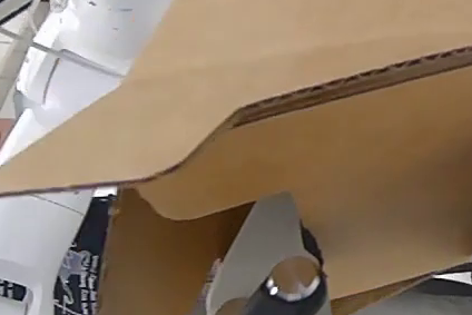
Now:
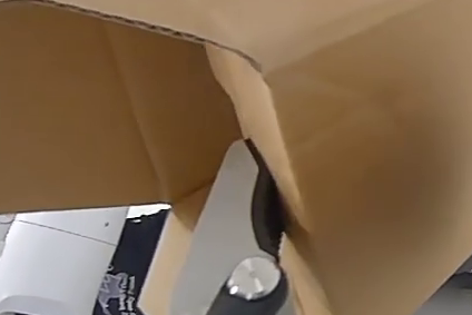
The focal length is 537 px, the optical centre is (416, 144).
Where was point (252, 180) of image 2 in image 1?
moved
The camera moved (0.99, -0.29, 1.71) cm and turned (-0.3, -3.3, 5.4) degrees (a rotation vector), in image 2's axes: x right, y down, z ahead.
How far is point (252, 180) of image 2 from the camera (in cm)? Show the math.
Match in image 1: it moved, so can't triangulate
Estimated depth ≈ 10.7 cm
